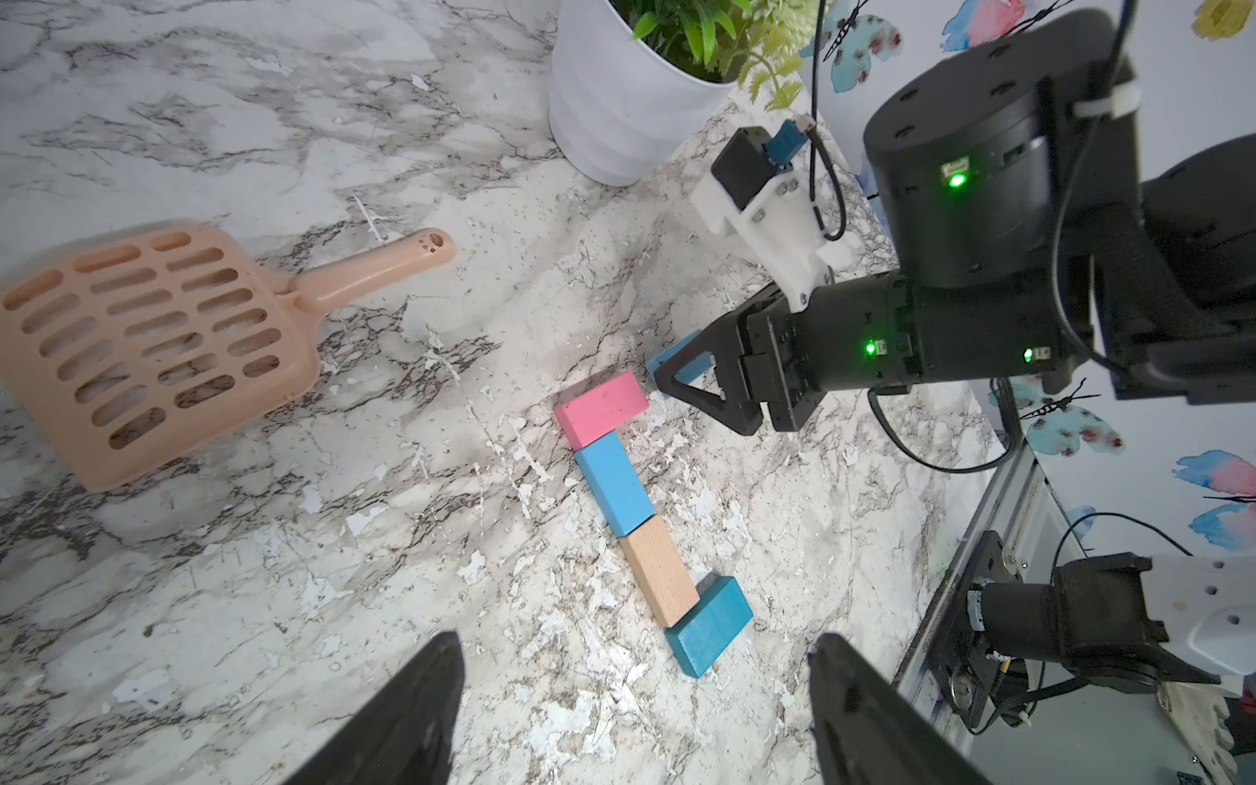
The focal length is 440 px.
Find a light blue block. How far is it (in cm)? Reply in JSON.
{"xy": [604, 462], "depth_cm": 28.2}
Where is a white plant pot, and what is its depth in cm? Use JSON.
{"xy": [630, 104], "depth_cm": 28.8}
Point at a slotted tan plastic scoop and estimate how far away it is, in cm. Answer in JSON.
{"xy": [159, 339], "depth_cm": 18.8}
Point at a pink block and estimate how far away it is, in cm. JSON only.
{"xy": [591, 415], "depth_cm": 28.7}
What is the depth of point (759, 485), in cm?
36.0
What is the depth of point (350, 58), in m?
0.29
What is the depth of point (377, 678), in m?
0.21
